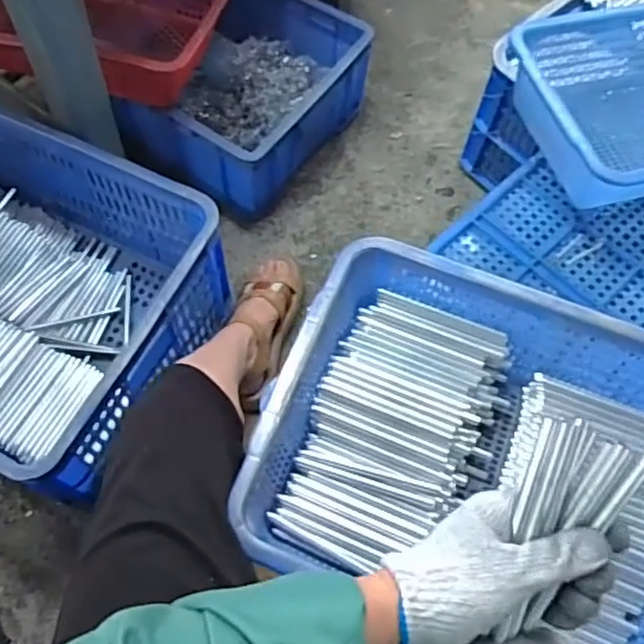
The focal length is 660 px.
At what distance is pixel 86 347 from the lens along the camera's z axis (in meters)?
1.00

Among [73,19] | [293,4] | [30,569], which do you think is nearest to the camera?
[73,19]

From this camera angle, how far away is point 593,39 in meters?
1.04

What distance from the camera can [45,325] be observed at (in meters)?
1.00

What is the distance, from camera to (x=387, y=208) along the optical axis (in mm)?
1180

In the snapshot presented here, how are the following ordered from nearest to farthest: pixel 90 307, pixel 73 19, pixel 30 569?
pixel 73 19 → pixel 30 569 → pixel 90 307

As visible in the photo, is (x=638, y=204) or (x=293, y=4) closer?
(x=638, y=204)

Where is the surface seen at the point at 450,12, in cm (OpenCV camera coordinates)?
(26.4, -65.2, 141.4)

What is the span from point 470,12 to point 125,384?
111.3cm

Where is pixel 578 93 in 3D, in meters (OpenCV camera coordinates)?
(0.365, -0.330, 0.982)

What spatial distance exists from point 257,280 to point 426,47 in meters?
0.67

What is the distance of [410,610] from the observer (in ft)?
1.22

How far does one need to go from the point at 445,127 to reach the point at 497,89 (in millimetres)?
236

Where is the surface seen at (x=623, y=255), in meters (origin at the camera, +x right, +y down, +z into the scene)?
(0.379, -0.084, 0.868)

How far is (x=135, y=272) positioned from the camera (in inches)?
42.14

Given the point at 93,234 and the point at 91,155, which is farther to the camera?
the point at 93,234

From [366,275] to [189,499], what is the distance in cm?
31.2

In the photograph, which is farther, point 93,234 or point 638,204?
point 93,234

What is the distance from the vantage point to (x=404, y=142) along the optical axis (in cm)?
125.2

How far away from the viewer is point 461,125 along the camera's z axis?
4.182 feet

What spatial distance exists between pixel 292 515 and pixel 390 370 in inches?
7.31

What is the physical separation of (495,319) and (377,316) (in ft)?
0.49

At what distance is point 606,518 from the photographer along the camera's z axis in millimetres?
387
